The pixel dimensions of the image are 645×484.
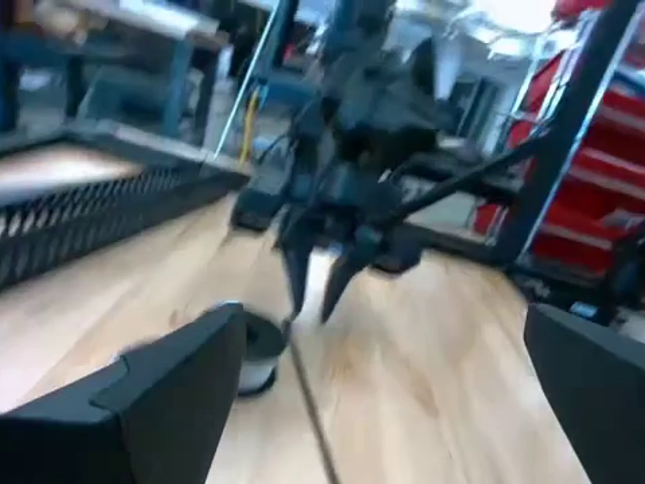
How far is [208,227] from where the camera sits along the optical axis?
555 millimetres

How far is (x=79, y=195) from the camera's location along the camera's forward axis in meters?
0.441

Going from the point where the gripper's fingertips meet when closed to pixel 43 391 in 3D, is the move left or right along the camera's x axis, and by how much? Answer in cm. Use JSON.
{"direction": "left", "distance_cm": 18.7}

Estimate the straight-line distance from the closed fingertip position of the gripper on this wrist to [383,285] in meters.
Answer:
0.440

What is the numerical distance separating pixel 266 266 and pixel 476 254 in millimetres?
402

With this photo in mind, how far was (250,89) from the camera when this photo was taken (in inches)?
43.03

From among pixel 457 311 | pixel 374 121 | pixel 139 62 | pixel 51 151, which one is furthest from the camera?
pixel 139 62

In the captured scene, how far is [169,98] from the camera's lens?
7.639 feet

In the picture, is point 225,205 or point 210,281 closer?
point 210,281

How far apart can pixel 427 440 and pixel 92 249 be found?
34.3 centimetres

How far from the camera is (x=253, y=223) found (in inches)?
16.73

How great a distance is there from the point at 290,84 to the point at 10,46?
3.353 feet

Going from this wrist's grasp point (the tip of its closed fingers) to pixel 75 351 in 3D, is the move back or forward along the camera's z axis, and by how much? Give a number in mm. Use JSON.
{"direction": "forward", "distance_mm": 201}

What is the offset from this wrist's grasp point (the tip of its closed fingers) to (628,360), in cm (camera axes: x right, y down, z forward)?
(3.5, 0.0, -3.8)

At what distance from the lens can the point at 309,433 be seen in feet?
0.968

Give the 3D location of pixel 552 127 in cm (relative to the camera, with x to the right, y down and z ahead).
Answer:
(34.5, -17.2, 62.9)

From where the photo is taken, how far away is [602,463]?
7.6cm

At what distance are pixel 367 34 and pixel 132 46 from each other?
2.145m

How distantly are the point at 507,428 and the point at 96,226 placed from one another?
1.334 ft

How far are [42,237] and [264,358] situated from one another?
0.208m

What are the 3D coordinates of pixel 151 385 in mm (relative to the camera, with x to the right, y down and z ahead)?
(-25, 21, 66)

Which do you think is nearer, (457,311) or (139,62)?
(457,311)

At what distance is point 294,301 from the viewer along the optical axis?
41.5cm

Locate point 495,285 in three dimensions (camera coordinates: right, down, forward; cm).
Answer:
(26.7, 6.8, 65.7)

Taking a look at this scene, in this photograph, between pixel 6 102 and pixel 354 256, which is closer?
pixel 354 256

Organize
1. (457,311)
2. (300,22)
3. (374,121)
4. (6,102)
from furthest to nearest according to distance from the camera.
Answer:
(6,102) → (300,22) → (457,311) → (374,121)

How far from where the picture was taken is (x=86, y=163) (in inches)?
25.14
